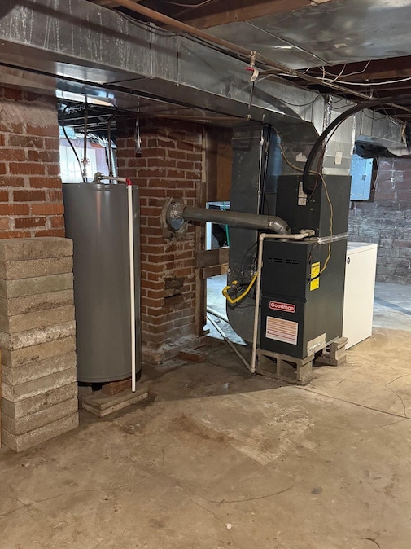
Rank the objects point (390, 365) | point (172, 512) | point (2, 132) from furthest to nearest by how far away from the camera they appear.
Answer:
point (390, 365), point (2, 132), point (172, 512)

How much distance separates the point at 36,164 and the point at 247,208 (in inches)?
69.4

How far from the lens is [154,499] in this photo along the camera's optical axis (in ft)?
6.86

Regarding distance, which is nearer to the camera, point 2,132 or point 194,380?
point 2,132

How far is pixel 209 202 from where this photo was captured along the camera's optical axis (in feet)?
13.8

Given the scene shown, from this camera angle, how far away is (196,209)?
3.72m

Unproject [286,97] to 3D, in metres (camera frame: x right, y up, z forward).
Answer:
(0.50, 1.10, 2.98)

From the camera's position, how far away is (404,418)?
9.51 feet

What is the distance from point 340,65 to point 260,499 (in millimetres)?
2489

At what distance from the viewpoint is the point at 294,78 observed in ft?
9.66

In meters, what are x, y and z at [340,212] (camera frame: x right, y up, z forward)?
(1.03, 0.47, 3.65)

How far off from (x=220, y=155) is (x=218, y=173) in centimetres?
15

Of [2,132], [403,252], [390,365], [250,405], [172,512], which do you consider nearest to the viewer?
[172,512]

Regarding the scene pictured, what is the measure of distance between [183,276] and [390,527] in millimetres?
2486

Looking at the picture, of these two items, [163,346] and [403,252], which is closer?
[163,346]

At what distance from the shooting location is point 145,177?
3.77 m

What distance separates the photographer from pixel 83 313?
2.85 metres

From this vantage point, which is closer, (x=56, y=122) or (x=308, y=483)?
(x=308, y=483)

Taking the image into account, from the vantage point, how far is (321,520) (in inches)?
78.2

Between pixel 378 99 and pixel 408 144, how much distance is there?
2.34 metres

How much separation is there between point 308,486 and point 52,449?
1.32 meters

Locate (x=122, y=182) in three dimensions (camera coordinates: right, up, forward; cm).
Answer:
(-71, 79, 409)

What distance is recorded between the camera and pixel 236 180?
3.86 meters
